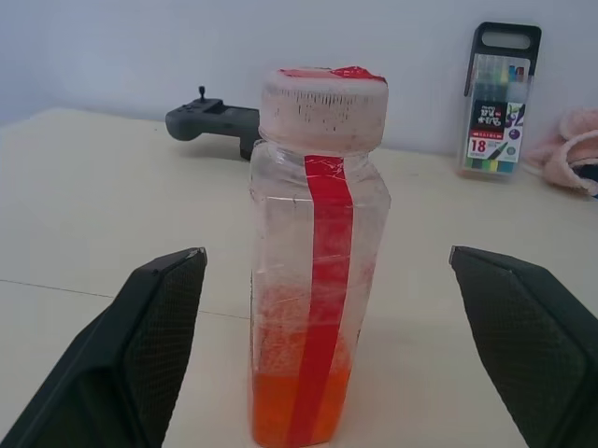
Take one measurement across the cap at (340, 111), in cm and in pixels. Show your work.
True span: about 3.6 cm
Edges: (260, 111), (386, 111)
Apparent span = 386 - 260 = 126 px
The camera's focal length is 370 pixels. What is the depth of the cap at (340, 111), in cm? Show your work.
Depth = focal length * true span / apparent span = 370 * 3.6 / 126 = 10.6 cm
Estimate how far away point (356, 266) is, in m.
0.113
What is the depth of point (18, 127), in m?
0.511
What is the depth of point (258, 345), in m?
0.132
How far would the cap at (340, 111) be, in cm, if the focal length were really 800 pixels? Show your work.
Depth = focal length * true span / apparent span = 800 * 3.6 / 126 = 22.9 cm
